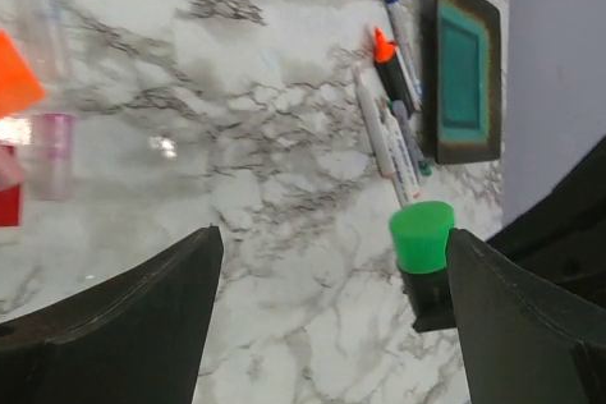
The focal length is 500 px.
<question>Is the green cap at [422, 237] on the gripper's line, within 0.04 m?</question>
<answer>no</answer>
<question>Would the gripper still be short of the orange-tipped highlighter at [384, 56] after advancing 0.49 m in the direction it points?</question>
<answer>no</answer>
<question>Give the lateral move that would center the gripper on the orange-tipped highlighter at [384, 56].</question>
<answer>0.033 m to the right</answer>
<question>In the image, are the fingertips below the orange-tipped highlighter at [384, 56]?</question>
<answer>yes</answer>
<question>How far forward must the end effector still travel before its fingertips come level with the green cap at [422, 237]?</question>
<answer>around 0.027 m</answer>
